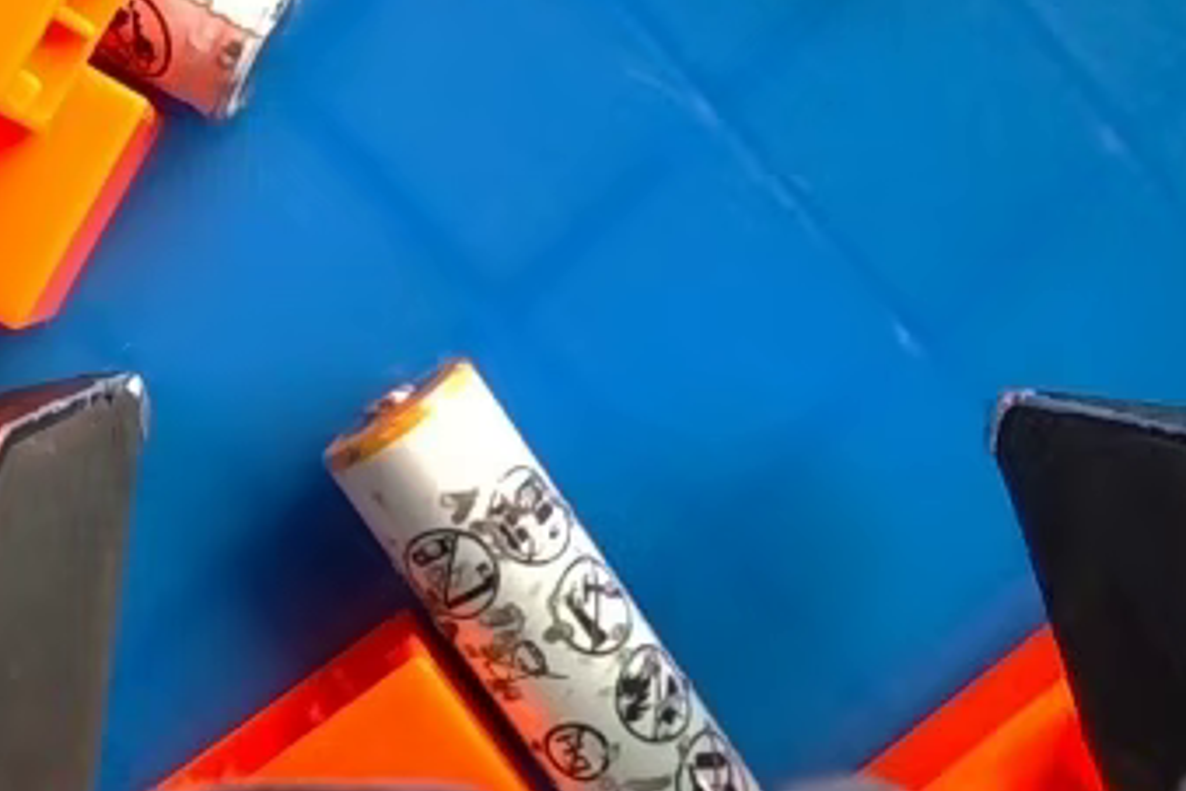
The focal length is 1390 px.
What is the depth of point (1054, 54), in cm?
12.5
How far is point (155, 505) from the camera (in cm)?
11.7
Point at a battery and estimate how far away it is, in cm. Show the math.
Pixel: (442, 477)
Opposite edges: (490, 696), (627, 600)
Span in pixels = sqrt((627 - 490)**2 + (696 - 600)**2) = 167 px
True span ~ 1.4 cm
Depth = focal length * true span / span in pixels = 1390 * 1.4 / 167 = 11.7 cm
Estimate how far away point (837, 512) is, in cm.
12.6
